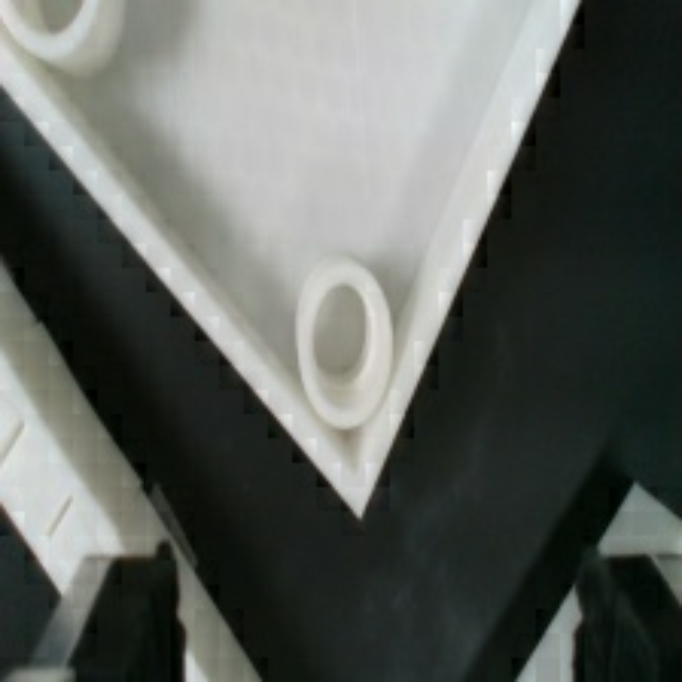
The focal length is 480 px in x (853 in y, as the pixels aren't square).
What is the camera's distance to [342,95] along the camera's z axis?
0.18 m

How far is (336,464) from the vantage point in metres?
0.17

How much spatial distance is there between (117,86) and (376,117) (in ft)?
0.31

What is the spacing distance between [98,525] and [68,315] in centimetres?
4.8

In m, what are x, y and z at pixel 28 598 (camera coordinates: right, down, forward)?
(-0.121, 0.056, 0.183)

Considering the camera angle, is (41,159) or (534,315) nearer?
(41,159)

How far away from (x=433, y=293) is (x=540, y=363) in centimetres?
6.6

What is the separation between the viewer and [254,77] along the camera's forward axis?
17.8cm

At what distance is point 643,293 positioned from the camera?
0.688ft

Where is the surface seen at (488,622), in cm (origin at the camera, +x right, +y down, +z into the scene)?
(6.3, 7.1, 21.1)

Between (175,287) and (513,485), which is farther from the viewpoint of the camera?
(513,485)

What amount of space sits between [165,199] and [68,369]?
5.1 cm

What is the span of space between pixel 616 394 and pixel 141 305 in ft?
0.65

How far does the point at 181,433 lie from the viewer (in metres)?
0.19

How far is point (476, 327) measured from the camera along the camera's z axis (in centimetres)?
20.0

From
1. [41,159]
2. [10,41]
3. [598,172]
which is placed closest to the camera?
[10,41]

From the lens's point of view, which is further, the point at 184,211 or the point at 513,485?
the point at 513,485

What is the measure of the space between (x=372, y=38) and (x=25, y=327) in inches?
5.39

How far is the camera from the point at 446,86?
0.615 feet

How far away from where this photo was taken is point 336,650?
20.2cm

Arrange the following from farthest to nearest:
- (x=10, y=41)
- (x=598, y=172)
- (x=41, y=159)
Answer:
(x=598, y=172), (x=41, y=159), (x=10, y=41)

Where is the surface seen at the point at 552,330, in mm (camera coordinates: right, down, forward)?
(88, -1, 205)

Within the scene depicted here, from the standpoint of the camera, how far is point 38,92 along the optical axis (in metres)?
0.14
